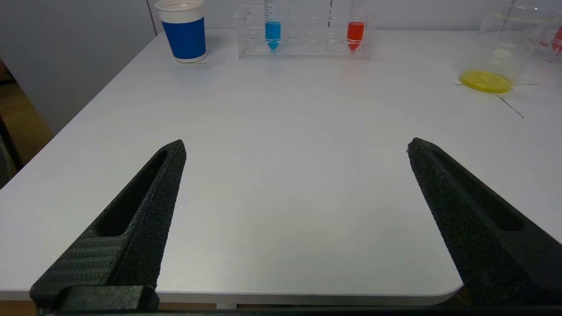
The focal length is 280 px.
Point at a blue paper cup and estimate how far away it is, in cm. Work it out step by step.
Pixel: (184, 36)
Edge pixels: (165, 31), (204, 30)
Apparent size = √((204 − 165)² + (31 − 30)²) = 39 px
Actual size ≈ 6.4 cm
Distance from the camera = focal length × actual size ÷ apparent size = 280 × 6.4 ÷ 39 = 45.9 cm
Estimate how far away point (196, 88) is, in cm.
43.4
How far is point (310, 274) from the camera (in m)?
0.216
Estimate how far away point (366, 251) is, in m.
0.230
